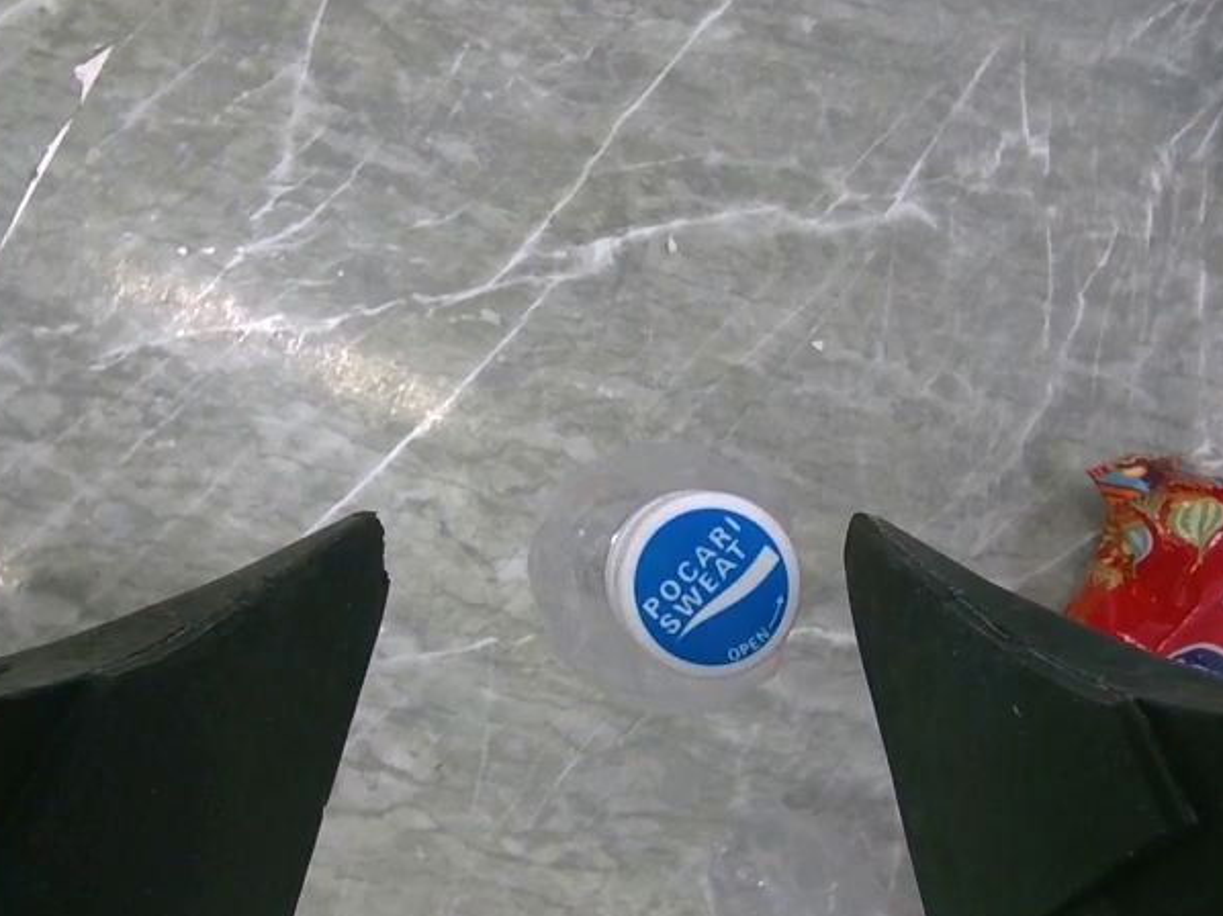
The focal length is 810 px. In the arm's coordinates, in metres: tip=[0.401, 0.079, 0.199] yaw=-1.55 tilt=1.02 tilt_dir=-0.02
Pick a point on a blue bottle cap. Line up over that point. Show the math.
Blue bottle cap: pixel (700, 577)
Spot straight below the gripper: (612, 534)
Error right in the image: about 0.013 m
Error up in the image: about -0.007 m
Image right, in the arm's axes = (cos(yaw), sin(yaw)) = (cos(-1.55), sin(-1.55)) = (0.021, -1.000)
Image up, in the arm's axes = (-sin(yaw), cos(yaw)) = (1.000, 0.021)
Move = error right * image right + error up * image up = 0.013 * (0.021, -1.000) + (-0.007) * (1.000, 0.021) = (-0.007, -0.013) m
New position = tip + move = (0.401, 0.079) + (-0.007, -0.013) = (0.394, 0.066) m
Length of the move = sqrt((-0.007)^2 + (-0.013)^2) = 0.015 m
Lined up before moving (within 0.02 m)? 0.015 < 0.02, so yes
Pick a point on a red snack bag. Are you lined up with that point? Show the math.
Red snack bag: pixel (1183, 583)
Spot straight below the gripper: (612, 534)
Error right in the image: about 0.212 m
Error up in the image: about -0.015 m
Image right, in the arm's axes = (cos(yaw), sin(yaw)) = (cos(-1.55), sin(-1.55)) = (0.021, -1.000)
Image up, in the arm's axes = (-sin(yaw), cos(yaw)) = (1.000, 0.021)
Move = error right * image right + error up * image up = 0.212 * (0.021, -1.000) + (-0.015) * (1.000, 0.021) = (-0.011, -0.212) m
New position = tip + move = (0.401, 0.079) + (-0.011, -0.212) = (0.390, -0.133) m
Length of the move = sqrt((-0.011)^2 + (-0.212)^2) = 0.212 m
Lined up (within 0.02 m)? 0.212 >= 0.02, so no
